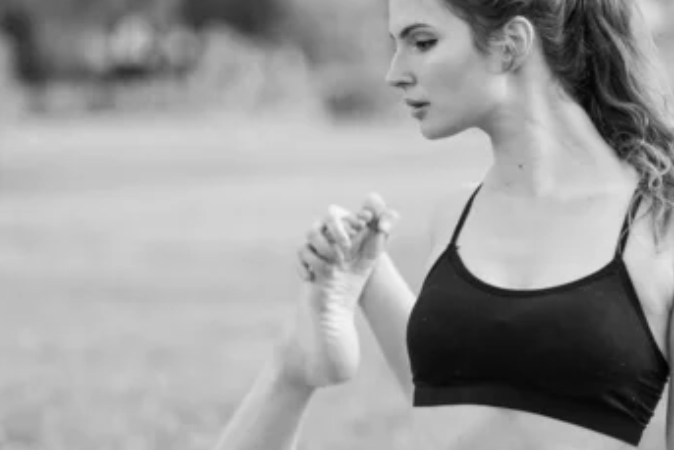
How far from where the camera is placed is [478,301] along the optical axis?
2.71 meters

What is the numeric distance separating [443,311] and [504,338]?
13cm

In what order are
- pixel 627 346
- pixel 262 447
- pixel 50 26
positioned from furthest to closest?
pixel 50 26 → pixel 262 447 → pixel 627 346

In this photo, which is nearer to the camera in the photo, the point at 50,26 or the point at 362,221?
the point at 362,221

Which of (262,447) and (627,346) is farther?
(262,447)

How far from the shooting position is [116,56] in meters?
53.4

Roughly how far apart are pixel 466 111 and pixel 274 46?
42263 millimetres

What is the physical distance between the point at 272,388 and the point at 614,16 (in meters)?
0.92

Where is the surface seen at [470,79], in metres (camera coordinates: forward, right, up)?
(2.78, 0.21, 0.23)

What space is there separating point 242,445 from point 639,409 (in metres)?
0.81

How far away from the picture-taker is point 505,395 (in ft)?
8.82

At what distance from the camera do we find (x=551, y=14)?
277 centimetres

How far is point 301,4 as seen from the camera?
43.4 meters

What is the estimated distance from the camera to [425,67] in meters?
2.78

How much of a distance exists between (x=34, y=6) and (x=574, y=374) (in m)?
40.1

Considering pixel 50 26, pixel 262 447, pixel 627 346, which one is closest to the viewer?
pixel 627 346

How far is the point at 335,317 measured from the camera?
3066 millimetres

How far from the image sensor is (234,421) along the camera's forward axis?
3210mm

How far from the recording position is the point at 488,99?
2.79 meters

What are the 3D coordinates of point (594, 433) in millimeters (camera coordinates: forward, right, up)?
(2666, 397, -322)

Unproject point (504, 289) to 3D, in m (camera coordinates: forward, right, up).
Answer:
(2.71, 0.26, -0.10)

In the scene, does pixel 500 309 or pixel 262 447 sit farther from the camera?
pixel 262 447

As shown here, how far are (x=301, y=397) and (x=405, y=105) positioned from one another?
0.61 metres
